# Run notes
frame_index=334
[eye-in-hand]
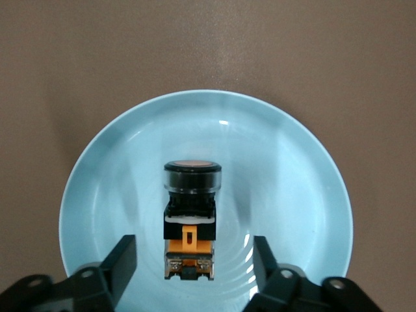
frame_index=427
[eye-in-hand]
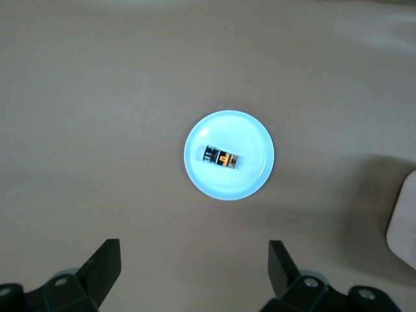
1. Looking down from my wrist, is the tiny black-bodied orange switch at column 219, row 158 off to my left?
Nope.
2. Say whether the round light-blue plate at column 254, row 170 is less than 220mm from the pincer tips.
Nope.
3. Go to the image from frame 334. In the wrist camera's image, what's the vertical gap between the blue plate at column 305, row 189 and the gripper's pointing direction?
41mm up.
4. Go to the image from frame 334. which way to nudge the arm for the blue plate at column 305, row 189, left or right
Going by the photo, right.
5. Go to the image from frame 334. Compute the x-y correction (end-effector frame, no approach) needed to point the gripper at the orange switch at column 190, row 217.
Adjust 1mm to the left and 32mm up.
